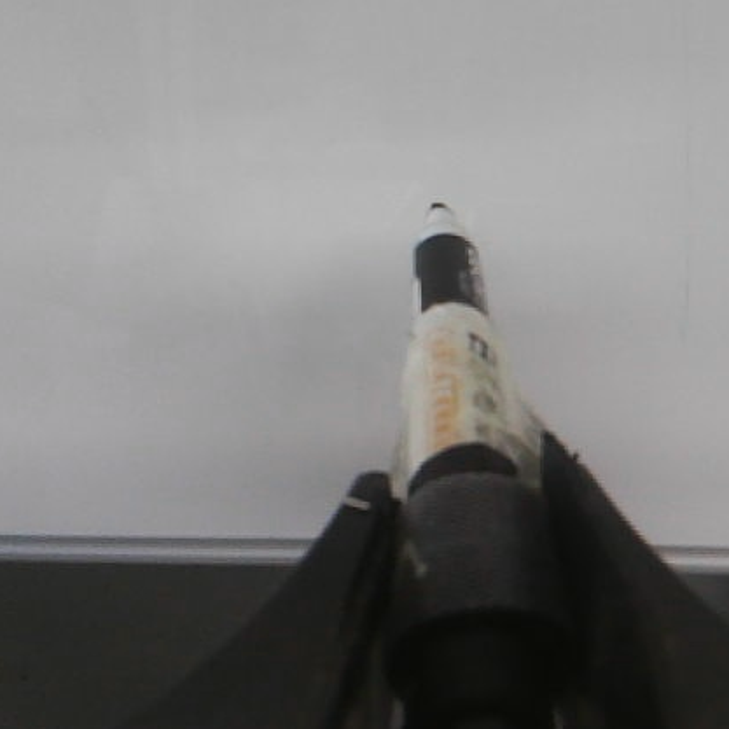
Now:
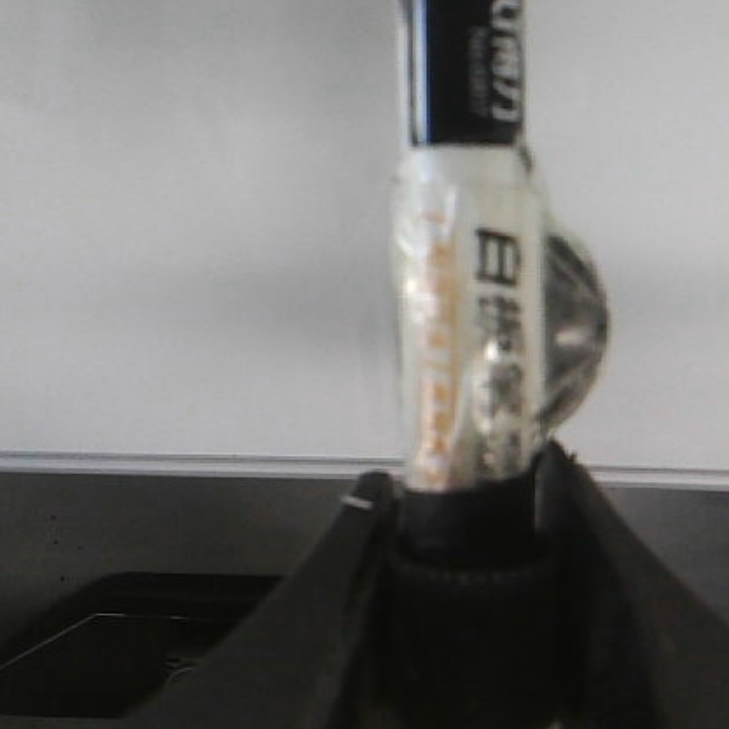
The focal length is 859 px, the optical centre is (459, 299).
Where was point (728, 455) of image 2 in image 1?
[714, 528]
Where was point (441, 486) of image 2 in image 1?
moved
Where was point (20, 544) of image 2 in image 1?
out of view
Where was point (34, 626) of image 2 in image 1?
out of view
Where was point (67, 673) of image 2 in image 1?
out of view
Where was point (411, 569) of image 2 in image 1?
on the gripper
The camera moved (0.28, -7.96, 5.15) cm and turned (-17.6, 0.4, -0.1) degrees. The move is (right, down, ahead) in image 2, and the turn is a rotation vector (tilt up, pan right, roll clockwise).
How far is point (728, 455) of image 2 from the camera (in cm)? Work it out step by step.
Match in image 1: (714, 528)
Lens distortion: small
Without the rotation = (714, 528) rotated by (17.6, -0.4, 0.1) degrees = (699, 259)
Parallax in y = 259 − 455 = -196 px
Pixels from centre = 259 − 299 = -40 px
Depth = (focal length × move down − pixels from centre × move ahead) ÷ parallax = (859 × (-7.96) − (-40) × 5.15) ÷ (-196) = (-6837.64 − (-206)) ÷ (-196) = -6631.64 ÷ (-196) = 33.8 cm
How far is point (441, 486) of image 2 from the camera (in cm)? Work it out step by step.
Match in image 1: it moved, so can't triangulate
Estimated depth ≈ 9.8 cm
